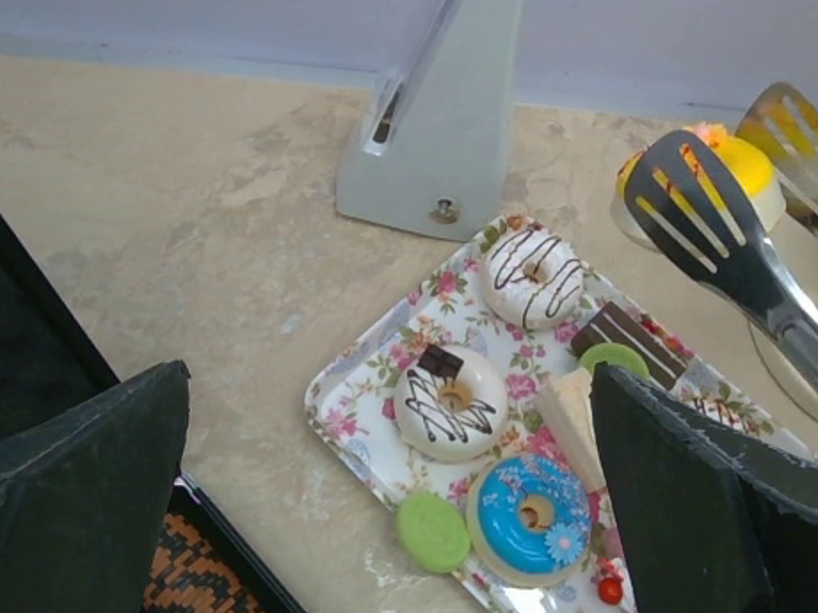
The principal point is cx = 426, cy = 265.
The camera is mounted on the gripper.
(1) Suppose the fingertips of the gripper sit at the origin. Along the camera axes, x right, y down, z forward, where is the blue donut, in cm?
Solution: (6.3, 12.4, 21.0)
